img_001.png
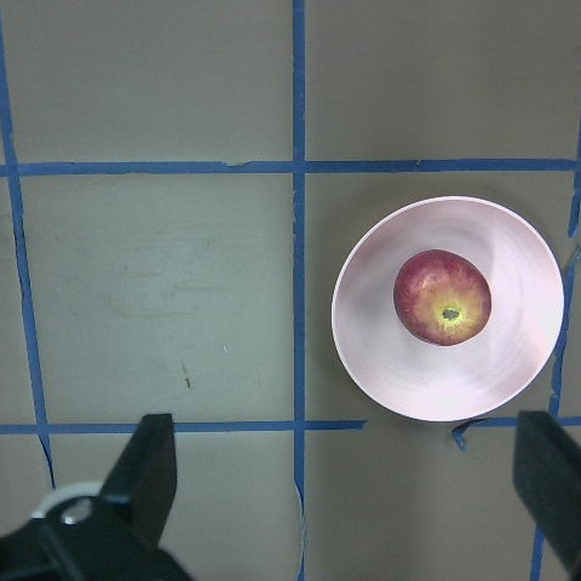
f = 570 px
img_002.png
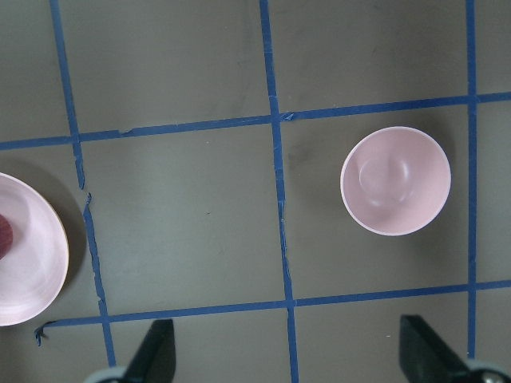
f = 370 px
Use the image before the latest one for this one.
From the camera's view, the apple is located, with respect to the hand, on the right.
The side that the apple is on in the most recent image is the left.
